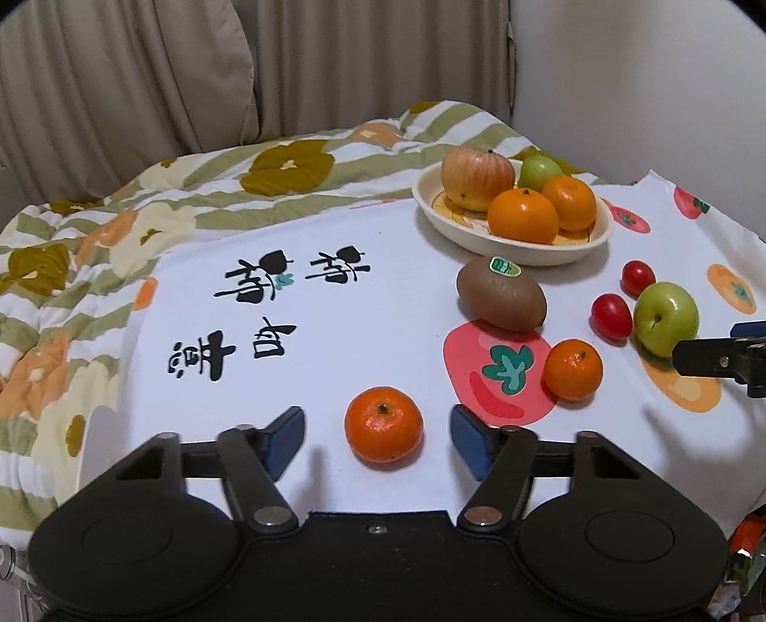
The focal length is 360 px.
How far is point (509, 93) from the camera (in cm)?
118.0
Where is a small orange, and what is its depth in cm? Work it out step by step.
Position in the image: (384, 424)
Opposite edges: (368, 389), (398, 461)
Span in the image = √((398 - 368)² + (461 - 389)²) = 78 px
True span ≈ 3.9 cm
Distance from the camera = focal length · true span / span in the image = 360 · 3.9 / 78 = 18.0 cm
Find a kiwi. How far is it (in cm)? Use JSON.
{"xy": [501, 301], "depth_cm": 21.4}
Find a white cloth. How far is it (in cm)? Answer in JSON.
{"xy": [334, 335], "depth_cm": 24.1}
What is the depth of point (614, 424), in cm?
17.7
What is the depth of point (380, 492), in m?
0.167
